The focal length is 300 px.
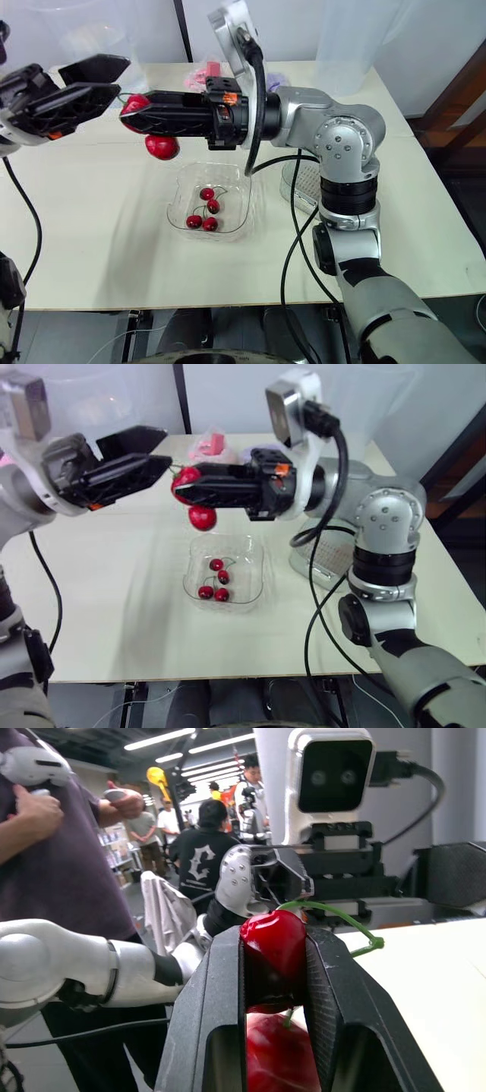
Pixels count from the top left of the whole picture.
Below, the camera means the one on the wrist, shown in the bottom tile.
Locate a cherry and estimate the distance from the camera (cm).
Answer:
(274, 936), 8.3 cm

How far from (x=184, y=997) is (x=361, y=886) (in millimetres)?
138

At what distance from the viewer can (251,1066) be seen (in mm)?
91

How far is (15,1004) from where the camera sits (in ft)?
0.733

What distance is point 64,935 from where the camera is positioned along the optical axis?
0.255 m

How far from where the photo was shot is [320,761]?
0.163 meters

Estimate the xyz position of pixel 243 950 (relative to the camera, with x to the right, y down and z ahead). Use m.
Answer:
(0.000, 0.010, 0.080)

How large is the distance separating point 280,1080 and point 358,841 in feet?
0.440

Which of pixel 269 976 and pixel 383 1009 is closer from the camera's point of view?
pixel 383 1009

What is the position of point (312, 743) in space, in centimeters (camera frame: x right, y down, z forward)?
(3.7, -9.2, 16.1)

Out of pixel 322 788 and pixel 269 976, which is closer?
pixel 269 976

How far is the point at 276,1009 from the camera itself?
0.277 ft

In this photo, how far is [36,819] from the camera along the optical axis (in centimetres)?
61.9

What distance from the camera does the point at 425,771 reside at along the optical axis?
17.7 cm

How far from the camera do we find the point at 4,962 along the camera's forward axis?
0.700ft

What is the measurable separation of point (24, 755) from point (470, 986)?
0.986 m

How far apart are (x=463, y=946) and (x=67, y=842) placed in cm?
93.8

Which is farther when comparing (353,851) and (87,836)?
(87,836)
